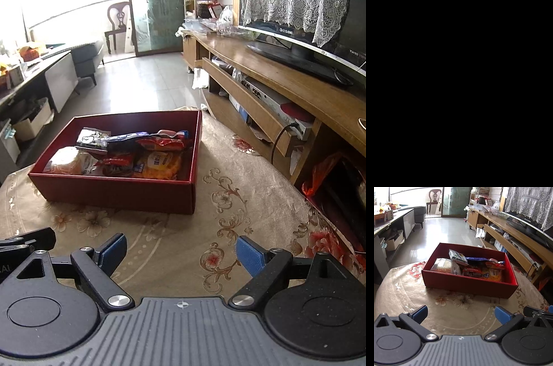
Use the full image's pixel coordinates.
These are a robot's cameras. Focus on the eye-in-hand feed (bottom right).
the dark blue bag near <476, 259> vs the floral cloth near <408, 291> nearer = The floral cloth
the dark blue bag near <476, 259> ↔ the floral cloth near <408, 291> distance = 9.5 in
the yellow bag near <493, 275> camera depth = 12.8 in
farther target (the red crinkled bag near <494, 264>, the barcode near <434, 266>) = The red crinkled bag
